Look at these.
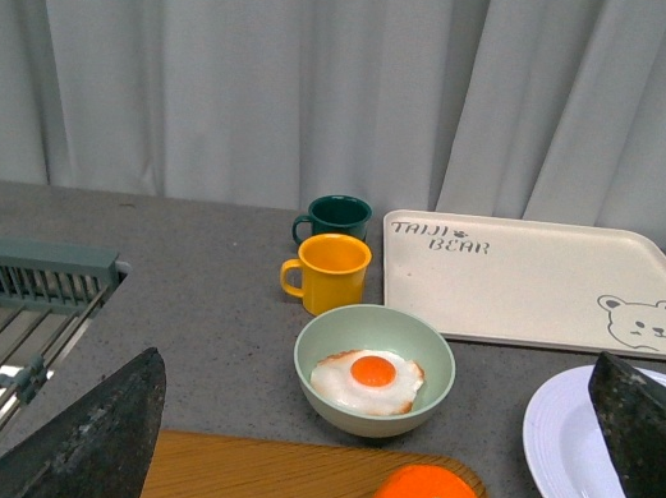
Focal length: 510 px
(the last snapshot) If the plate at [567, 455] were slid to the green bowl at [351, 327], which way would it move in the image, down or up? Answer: up
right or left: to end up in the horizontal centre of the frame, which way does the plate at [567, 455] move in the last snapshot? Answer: left
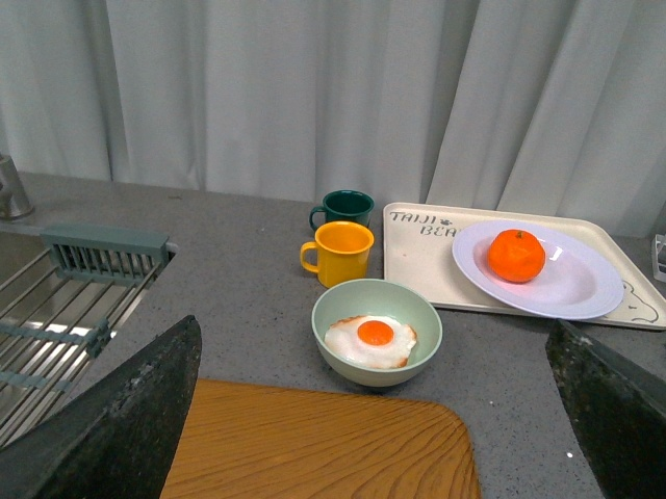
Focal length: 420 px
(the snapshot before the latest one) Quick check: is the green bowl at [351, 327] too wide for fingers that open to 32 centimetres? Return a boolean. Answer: false
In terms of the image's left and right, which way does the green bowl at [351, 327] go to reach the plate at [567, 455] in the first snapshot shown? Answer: right
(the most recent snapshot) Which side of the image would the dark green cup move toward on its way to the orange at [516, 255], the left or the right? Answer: right
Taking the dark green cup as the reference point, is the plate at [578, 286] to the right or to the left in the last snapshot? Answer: right
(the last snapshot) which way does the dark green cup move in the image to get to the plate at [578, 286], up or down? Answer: down
